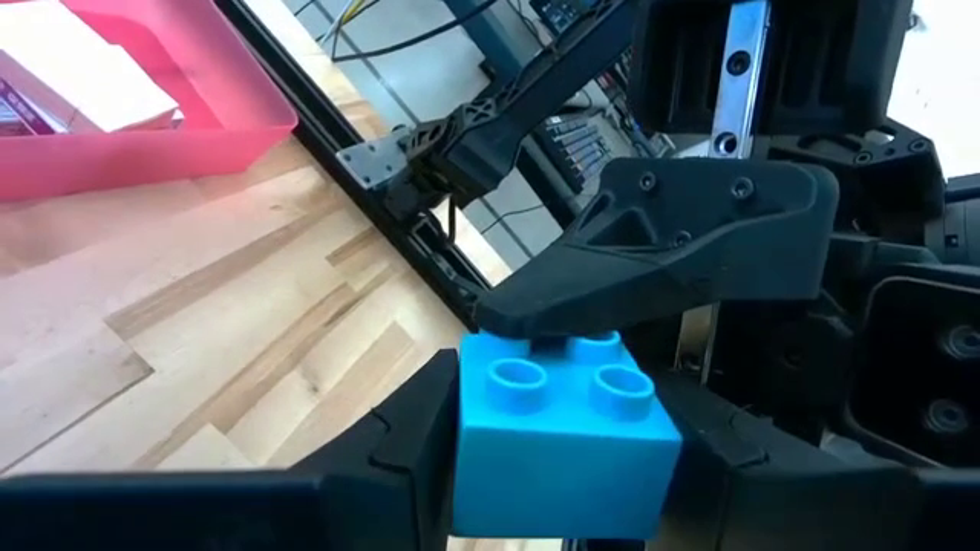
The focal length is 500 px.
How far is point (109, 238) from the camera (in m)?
0.325
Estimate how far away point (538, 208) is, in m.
1.008
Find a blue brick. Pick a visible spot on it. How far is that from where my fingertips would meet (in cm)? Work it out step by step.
Where the fingertips would meet: pixel (540, 367), depth ≈ 11.0 cm
Blue brick: pixel (559, 433), depth ≈ 6.9 cm
Ahead = object depth - fingertip depth = 6.9 - 11.0 = -4.1 cm
Right of the fingertips ≈ -0.1 cm
Down from the fingertips ≈ 0.2 cm
Distance = √(ahead² + right² + down²) = √((-4.1)² + (-0.1)² + 0.2²) = 4.1 cm
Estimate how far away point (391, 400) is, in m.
0.078
